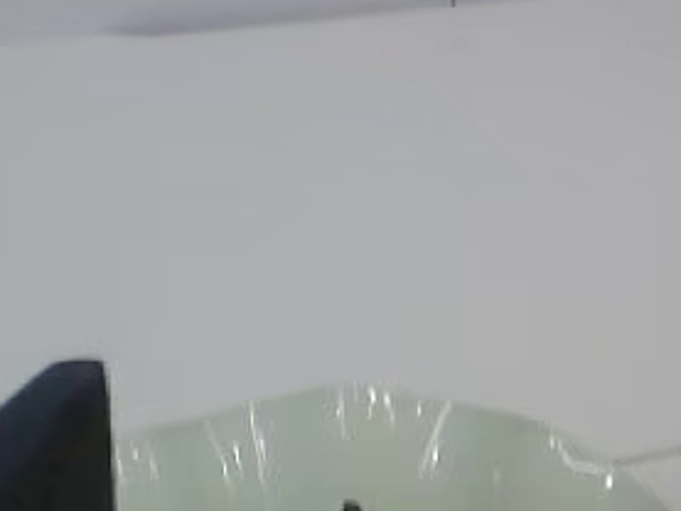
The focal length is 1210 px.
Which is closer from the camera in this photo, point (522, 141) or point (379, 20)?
point (522, 141)

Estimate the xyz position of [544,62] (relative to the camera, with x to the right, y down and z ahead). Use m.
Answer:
(0.147, -0.138, 0.854)

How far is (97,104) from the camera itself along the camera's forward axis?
0.820m

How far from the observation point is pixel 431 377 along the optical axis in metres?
0.523

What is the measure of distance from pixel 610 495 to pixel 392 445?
77mm

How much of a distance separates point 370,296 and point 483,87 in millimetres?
285

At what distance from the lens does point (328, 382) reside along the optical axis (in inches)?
20.57

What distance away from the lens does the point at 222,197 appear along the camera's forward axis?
0.687 metres

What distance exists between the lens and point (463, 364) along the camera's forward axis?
529mm

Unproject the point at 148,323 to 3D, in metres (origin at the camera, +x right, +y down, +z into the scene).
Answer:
(-0.089, 0.031, 0.574)

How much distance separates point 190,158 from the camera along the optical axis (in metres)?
0.736

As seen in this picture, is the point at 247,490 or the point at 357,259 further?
the point at 357,259

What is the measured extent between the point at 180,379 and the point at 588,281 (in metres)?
0.201

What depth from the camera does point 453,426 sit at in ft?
1.360

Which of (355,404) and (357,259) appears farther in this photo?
(357,259)

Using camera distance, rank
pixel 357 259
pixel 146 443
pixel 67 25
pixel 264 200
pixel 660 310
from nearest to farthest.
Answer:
pixel 146 443 < pixel 660 310 < pixel 357 259 < pixel 264 200 < pixel 67 25

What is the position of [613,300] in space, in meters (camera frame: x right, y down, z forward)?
(0.128, 0.021, 0.569)

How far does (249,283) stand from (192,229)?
0.223 feet

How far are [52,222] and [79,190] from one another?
0.038m

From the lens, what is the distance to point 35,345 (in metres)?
0.562

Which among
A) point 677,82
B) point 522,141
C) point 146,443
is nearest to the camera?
point 146,443

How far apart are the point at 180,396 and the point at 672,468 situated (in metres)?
0.201

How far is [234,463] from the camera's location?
41.2cm
